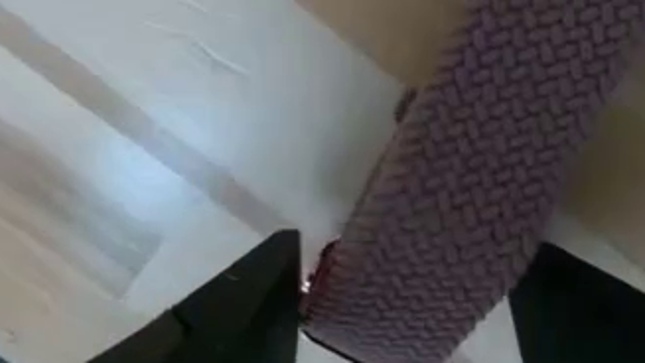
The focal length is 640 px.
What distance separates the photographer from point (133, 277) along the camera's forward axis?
0.126m

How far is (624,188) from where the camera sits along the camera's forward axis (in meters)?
0.085

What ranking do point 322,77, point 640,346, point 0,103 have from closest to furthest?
point 640,346 < point 322,77 < point 0,103

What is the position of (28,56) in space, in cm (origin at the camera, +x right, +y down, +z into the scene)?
(-4.7, -2.0, 10.3)

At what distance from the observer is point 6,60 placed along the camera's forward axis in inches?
4.13

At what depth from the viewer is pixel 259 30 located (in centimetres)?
8.8

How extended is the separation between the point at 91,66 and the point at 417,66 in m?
0.051

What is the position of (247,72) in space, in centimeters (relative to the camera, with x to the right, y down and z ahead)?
(-1.1, -1.6, 9.3)

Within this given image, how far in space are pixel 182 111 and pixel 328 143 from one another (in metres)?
0.024

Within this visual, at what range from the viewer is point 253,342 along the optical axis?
0.074 meters

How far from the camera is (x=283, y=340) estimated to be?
89 millimetres

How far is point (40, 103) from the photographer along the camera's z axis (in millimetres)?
108

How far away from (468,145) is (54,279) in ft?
0.323

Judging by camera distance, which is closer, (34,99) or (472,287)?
(472,287)

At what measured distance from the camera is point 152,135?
0.343 ft

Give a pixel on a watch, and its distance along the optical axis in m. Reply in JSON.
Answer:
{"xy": [563, 26], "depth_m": 0.062}
